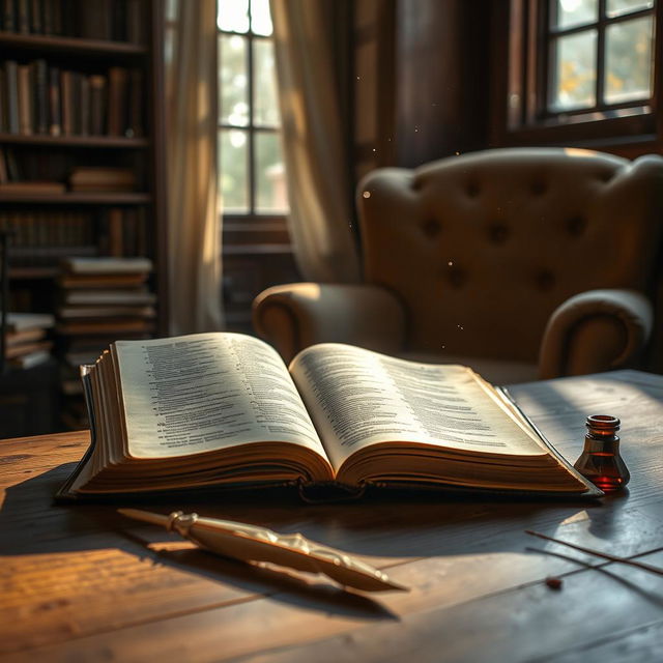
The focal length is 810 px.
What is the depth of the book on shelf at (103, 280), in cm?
267.0
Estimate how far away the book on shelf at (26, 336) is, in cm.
242.8
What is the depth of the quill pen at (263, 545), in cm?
61.9
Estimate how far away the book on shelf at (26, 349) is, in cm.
244.0
